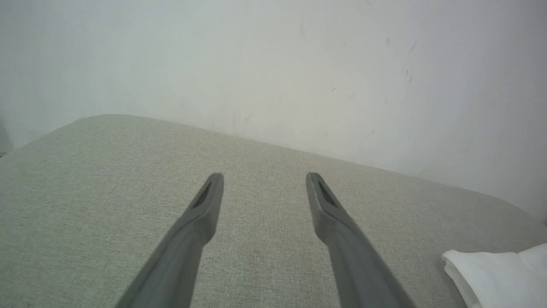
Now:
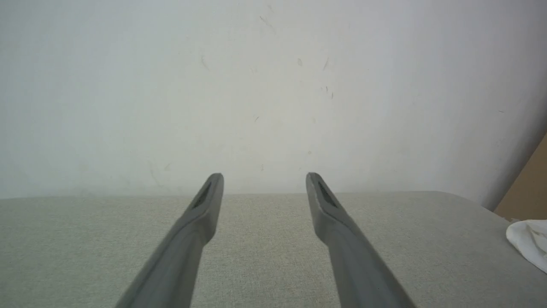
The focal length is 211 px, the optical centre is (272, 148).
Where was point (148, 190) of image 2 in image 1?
[228, 134]
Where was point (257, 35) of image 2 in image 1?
[355, 11]
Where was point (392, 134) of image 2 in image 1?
[460, 131]
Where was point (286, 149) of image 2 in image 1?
[352, 123]
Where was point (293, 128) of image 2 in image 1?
[364, 104]
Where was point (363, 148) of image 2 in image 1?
[426, 138]
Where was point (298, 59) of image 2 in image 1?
[387, 39]
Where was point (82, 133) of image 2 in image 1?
[191, 75]
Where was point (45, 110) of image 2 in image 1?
[167, 51]
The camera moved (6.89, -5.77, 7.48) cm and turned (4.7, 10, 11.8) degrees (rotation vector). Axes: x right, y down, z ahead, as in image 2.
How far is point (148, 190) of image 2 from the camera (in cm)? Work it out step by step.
Same point in image 1: (228, 134)
Lens distortion: small
Corrected for the turn = (228, 134) rotated by (-4.7, -10, -11.8) degrees = (188, 165)
Disparity in x = 188 − 148 = 40 px
Pixels from centre = 188 − 272 = -84 px
Depth = (focal length × move right − pixels from centre × move ahead) ÷ disparity = (211 × 6.89 − (-84) × 7.48) ÷ 40 = (1453.79 − (-628.32)) ÷ 40 = 2082.11 ÷ 40 = 52.1 cm
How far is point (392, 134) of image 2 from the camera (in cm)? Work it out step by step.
Same point in image 1: (460, 131)
Lens distortion: too large to triangulate
Depth by eye ≈ 60.8 cm
